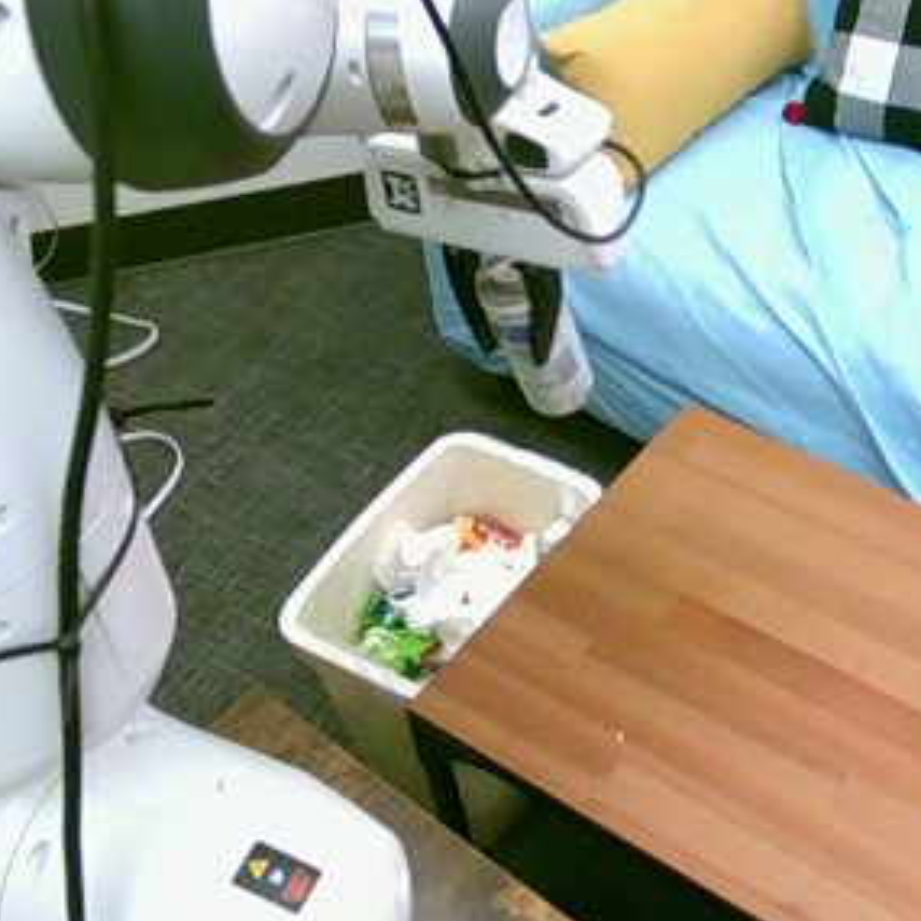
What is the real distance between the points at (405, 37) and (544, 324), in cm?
28.3
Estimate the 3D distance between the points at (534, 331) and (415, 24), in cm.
29.1
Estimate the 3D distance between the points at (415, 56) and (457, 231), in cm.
22.2
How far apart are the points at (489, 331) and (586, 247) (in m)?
0.148
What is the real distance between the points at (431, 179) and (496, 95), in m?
0.182
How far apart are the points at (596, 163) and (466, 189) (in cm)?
10.2
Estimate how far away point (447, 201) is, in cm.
91.2
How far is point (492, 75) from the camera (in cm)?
73.0
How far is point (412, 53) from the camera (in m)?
0.710
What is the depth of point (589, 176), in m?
0.847
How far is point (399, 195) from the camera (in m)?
0.933
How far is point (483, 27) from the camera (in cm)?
71.6
